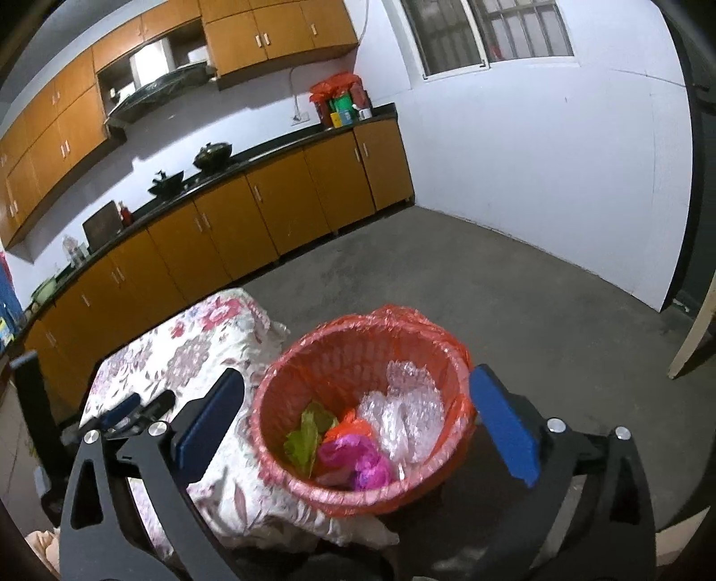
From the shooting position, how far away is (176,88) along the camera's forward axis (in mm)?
1277

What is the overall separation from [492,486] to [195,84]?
2789mm

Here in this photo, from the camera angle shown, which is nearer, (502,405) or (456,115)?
(502,405)

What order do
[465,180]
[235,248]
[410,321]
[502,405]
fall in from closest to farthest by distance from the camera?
[502,405] → [410,321] → [465,180] → [235,248]

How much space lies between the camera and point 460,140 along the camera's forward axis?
137.1 cm

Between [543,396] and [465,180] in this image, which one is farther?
[465,180]

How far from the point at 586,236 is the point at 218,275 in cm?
216.3

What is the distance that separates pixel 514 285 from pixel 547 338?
0.336 metres

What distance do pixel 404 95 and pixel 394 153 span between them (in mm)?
464

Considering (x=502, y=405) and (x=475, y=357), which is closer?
(x=502, y=405)

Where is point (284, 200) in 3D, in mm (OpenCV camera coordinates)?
(-480, -595, 1725)

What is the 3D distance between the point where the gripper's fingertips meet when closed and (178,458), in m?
0.091

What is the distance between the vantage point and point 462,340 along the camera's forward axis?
95.3 centimetres

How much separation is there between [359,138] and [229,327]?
66.72 inches

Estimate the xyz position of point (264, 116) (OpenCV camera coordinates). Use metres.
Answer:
(-0.762, -1.428, 1.845)

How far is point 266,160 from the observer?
5.107 feet

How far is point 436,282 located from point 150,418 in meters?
1.267

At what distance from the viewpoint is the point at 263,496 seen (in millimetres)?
226

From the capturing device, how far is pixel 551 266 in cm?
110.1

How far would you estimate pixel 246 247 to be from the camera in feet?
5.708

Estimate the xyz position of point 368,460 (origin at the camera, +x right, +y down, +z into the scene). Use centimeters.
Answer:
(1.4, 22.1, 31.1)

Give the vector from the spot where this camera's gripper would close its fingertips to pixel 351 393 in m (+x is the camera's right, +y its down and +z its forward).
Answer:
(-0.011, 0.147, 0.337)

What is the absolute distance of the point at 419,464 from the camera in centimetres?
31.0

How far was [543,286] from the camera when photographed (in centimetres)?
101.9

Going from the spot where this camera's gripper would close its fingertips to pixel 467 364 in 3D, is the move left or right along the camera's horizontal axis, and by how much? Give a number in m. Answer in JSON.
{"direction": "right", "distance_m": 0.134}

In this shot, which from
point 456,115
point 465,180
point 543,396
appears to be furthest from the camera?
point 465,180

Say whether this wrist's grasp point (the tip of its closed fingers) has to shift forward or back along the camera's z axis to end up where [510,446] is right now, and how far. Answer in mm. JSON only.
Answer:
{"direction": "back", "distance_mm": 55}
